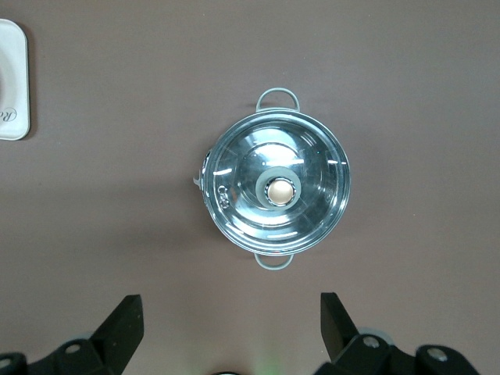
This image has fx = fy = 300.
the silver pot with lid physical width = 0.25 m.
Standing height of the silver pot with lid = 0.18 m.
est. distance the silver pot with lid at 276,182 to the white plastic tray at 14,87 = 0.55 m.
